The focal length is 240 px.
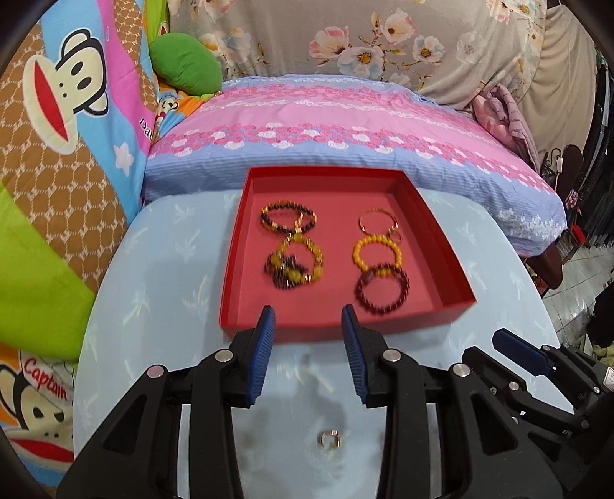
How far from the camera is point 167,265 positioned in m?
0.264

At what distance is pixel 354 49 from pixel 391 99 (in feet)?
1.076

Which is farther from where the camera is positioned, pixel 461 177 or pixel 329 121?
pixel 329 121

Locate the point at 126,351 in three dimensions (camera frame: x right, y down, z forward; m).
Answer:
(-0.198, 0.112, 0.184)

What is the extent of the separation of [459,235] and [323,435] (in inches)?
13.15

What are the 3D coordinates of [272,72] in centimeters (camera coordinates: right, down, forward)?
(-16.0, -82.1, 86.6)

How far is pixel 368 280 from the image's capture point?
10.03 inches

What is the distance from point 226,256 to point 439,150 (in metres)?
0.530

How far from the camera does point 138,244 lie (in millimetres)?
284

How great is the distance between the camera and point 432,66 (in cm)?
77.4

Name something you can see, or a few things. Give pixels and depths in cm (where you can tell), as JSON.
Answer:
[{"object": "small gold ring", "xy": [330, 440]}, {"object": "pink-and-blue pillow", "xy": [345, 127], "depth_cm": 49.3}]

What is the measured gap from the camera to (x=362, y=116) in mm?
565

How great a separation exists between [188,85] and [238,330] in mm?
807

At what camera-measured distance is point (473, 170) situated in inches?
16.79

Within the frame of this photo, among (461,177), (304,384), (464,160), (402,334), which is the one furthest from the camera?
(464,160)

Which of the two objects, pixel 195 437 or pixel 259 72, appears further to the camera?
pixel 259 72

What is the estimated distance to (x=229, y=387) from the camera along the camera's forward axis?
0.065m

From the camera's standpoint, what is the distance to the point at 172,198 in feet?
1.168
